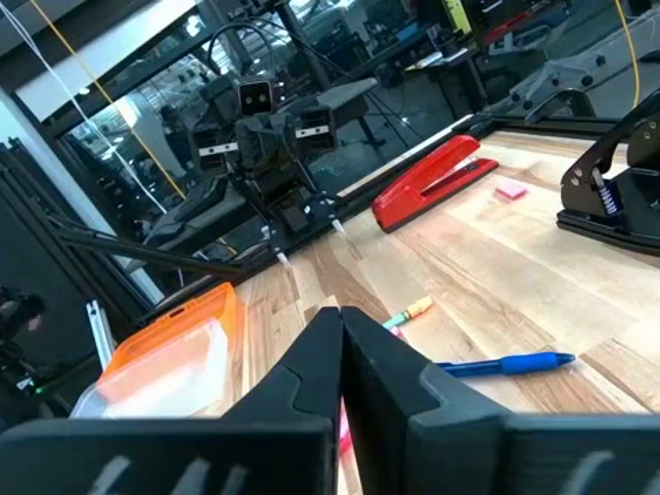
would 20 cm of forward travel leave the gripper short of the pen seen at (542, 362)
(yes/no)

no

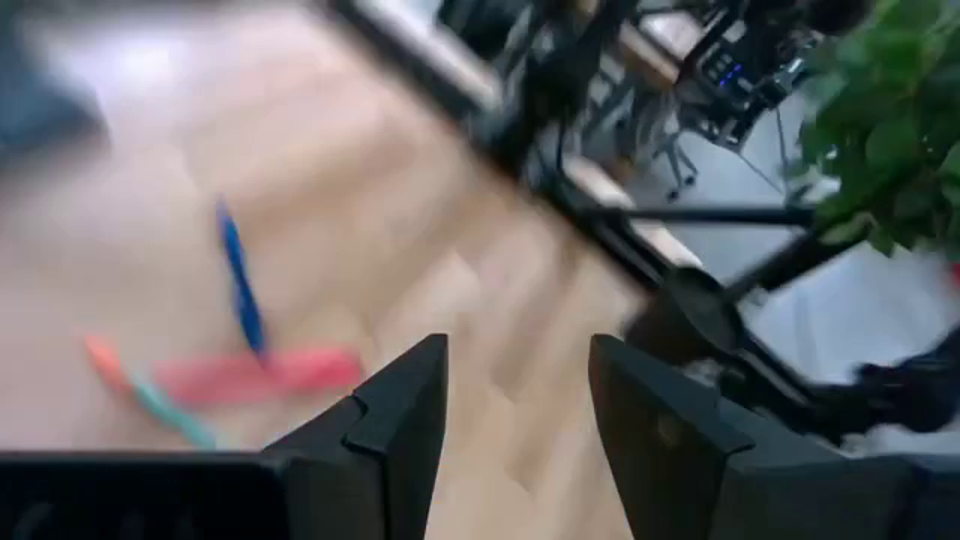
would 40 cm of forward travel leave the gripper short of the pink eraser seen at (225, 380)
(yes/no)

no

